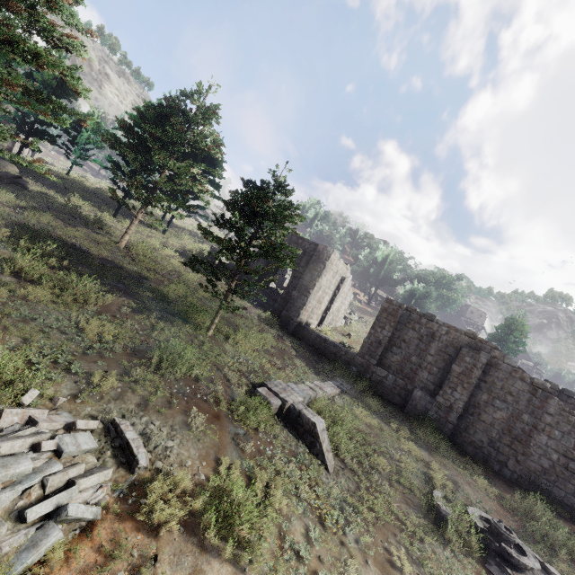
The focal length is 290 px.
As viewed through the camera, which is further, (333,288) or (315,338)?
(333,288)

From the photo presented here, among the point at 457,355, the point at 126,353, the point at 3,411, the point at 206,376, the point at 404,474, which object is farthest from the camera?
the point at 457,355

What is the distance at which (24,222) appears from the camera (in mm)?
13906

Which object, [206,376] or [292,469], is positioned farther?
[206,376]

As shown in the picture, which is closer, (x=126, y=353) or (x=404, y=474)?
(x=126, y=353)

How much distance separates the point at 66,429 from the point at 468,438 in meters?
17.9

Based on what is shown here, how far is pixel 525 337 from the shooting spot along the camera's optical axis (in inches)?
1361

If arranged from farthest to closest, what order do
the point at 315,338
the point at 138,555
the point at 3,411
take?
1. the point at 315,338
2. the point at 3,411
3. the point at 138,555

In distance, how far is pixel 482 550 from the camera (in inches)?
353

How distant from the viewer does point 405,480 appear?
10492 mm

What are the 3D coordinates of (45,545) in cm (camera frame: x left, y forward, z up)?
(324, 385, -346)

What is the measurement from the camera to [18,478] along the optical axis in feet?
14.0

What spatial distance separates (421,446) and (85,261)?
1801cm

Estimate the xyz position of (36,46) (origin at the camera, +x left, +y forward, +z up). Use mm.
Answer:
(6861, 7855, 6591)

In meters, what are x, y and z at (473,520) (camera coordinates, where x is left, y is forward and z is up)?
(-6.06, 9.35, -7.58)

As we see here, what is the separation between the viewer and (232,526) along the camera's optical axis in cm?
538

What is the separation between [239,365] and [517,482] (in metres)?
14.7

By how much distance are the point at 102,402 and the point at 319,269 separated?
16.3m

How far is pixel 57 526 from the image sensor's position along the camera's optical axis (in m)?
4.05

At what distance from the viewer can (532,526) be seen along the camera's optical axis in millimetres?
11242

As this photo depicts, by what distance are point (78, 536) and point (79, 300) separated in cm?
742

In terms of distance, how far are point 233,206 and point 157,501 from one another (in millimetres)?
9172

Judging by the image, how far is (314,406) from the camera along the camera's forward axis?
473 inches
